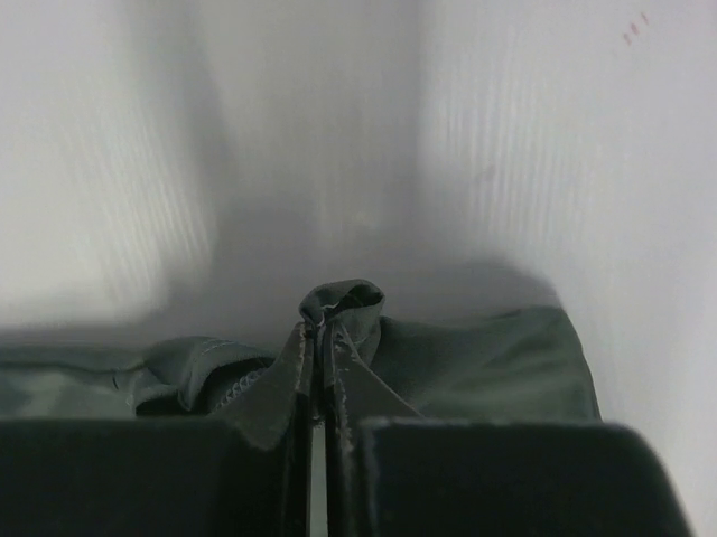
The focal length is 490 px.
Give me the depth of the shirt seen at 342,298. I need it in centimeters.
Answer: 16.1 centimeters from the camera.
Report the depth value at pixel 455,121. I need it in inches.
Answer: About 6.7 inches.
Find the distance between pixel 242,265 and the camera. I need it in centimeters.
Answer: 18.9 centimeters or so.
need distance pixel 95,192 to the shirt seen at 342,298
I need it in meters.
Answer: My estimate is 0.101 meters.
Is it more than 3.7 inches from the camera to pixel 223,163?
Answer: yes
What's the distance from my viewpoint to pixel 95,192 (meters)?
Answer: It's 0.173 meters away.
